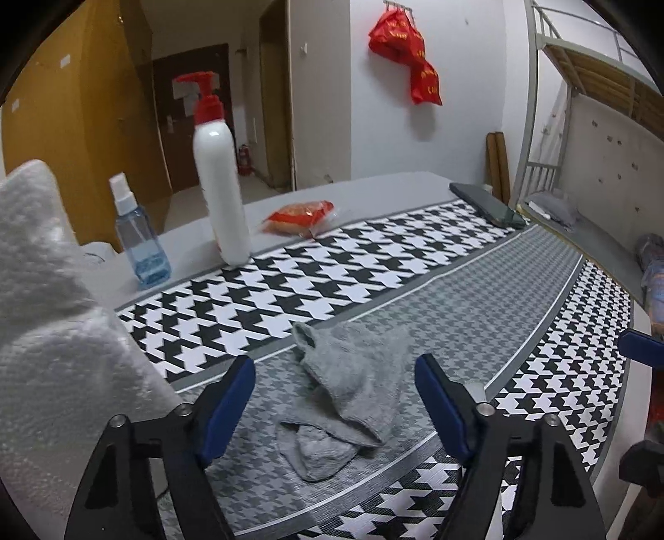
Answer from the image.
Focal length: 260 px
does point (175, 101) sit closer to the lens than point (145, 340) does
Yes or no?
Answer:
No.
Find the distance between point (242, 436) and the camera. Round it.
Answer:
5 inches.
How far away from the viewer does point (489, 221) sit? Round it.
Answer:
13 inches.
